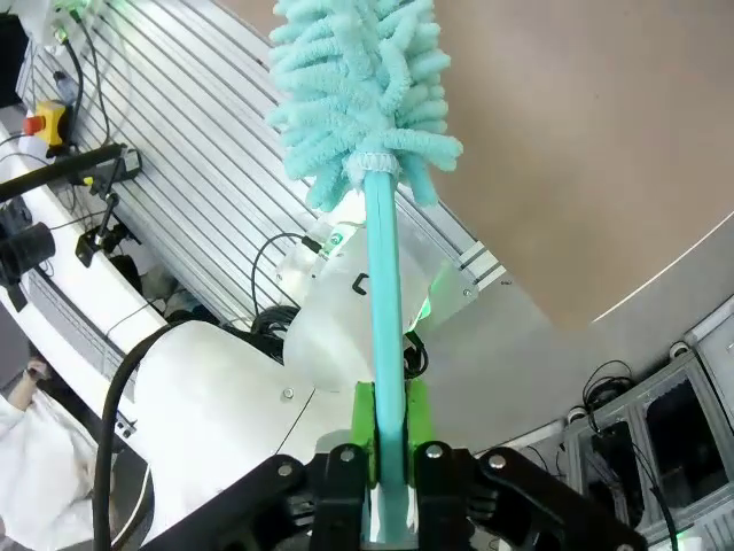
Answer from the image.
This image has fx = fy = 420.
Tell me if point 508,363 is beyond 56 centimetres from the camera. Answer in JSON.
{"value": true}
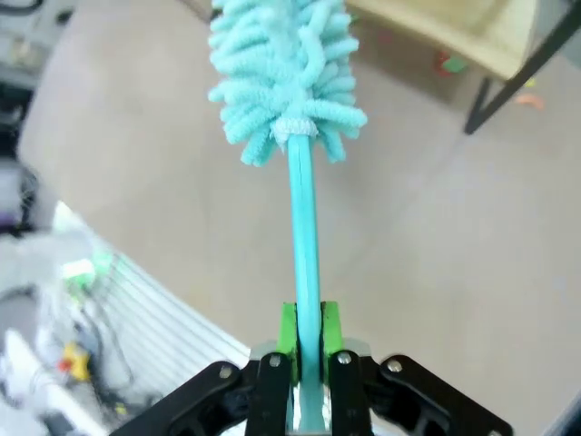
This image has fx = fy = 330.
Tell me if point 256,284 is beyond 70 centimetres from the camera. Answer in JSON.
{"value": false}
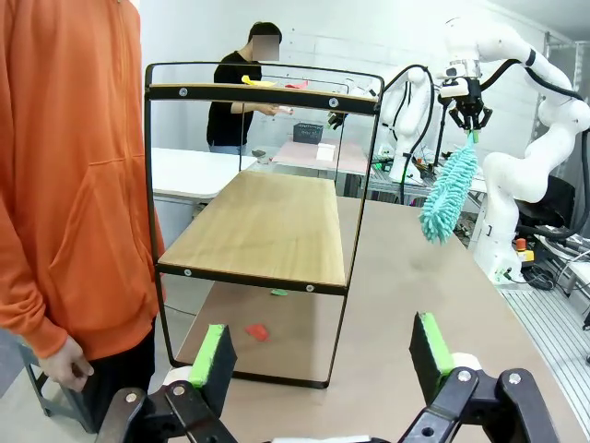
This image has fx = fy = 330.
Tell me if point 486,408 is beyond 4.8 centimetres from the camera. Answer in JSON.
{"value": true}
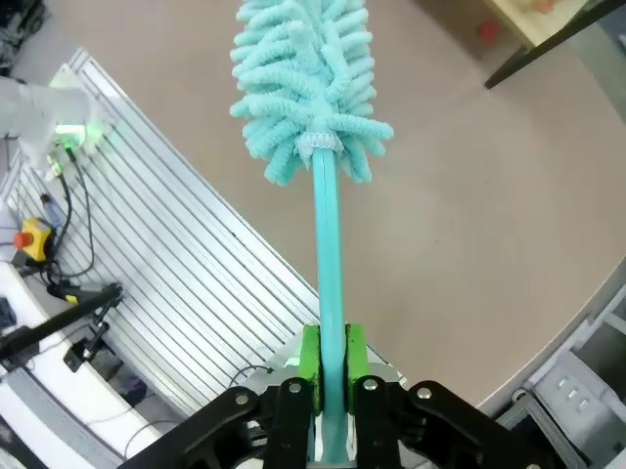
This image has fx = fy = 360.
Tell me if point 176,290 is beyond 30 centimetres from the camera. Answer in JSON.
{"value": true}
